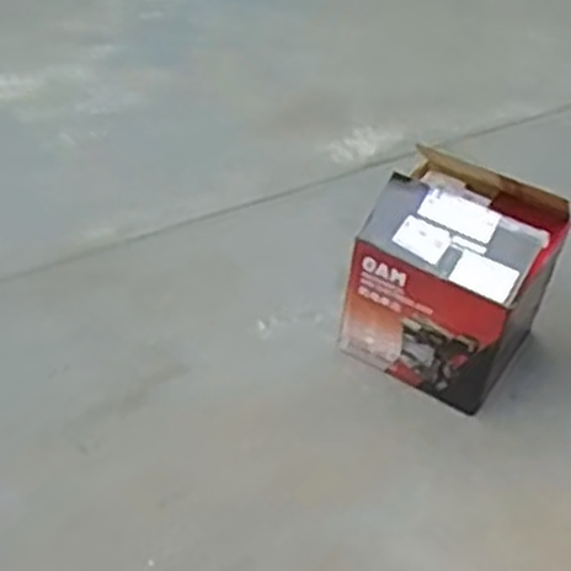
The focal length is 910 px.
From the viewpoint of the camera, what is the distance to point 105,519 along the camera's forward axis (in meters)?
1.61

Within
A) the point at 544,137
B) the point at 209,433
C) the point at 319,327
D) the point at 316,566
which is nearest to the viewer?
the point at 316,566

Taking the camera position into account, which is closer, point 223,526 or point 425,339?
point 223,526

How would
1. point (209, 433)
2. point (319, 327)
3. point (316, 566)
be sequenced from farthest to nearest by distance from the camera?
1. point (319, 327)
2. point (209, 433)
3. point (316, 566)

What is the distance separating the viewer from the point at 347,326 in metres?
1.86

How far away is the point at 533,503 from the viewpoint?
1.71 meters

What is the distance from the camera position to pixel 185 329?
193.4 cm

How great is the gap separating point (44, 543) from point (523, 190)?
1.08m

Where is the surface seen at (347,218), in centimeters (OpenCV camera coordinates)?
(14.0, -15.4, 211.3)

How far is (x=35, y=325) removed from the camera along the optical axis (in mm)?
1889

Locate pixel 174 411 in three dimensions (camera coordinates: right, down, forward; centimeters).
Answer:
(-22.0, 24.8, 177.3)

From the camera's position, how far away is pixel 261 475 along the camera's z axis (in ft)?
5.51

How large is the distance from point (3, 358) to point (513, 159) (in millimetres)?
1366

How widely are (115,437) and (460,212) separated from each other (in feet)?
2.51

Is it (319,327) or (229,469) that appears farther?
(319,327)

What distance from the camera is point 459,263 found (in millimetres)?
1648

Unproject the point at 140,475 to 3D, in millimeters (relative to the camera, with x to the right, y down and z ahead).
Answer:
(-268, 352, 1665)

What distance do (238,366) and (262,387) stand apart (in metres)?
0.07

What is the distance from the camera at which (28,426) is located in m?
1.74

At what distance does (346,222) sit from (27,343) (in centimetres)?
76.8

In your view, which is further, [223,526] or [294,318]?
[294,318]

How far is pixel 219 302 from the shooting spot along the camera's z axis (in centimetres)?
197.7

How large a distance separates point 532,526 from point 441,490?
167mm
